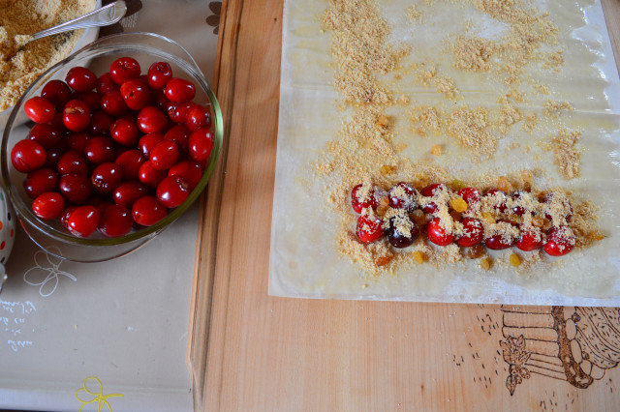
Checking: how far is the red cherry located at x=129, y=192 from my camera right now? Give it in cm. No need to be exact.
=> Approximately 34cm.
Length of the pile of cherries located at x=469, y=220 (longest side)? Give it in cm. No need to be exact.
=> close to 17cm
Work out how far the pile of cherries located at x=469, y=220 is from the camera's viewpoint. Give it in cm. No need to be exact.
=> 37cm, roughly.
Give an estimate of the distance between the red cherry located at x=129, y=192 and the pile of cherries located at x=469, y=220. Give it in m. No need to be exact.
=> About 0.25m, straight-line.
